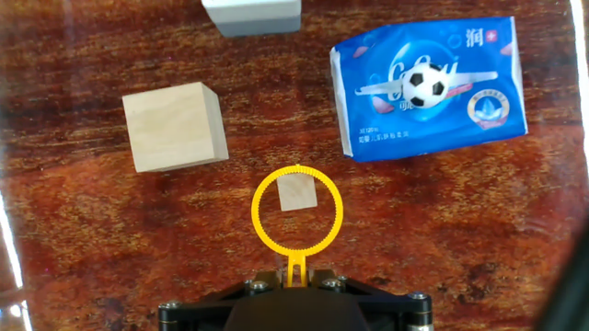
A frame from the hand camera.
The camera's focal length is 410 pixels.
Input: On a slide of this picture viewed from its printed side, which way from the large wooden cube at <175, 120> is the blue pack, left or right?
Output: right
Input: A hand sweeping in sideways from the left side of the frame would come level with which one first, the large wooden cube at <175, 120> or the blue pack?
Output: the large wooden cube
